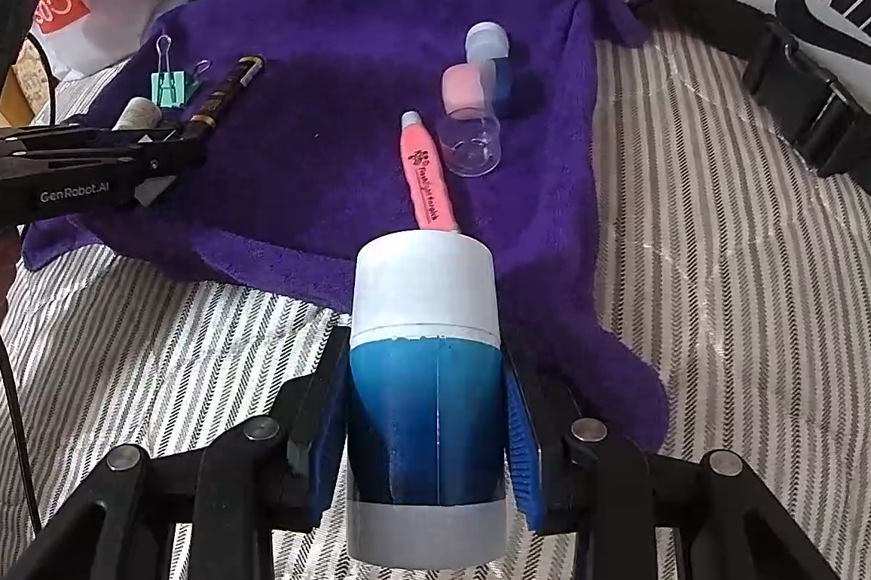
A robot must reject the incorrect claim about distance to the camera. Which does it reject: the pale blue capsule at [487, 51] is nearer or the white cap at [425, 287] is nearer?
the pale blue capsule is nearer
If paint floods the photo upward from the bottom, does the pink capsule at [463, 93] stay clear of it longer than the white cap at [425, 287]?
yes
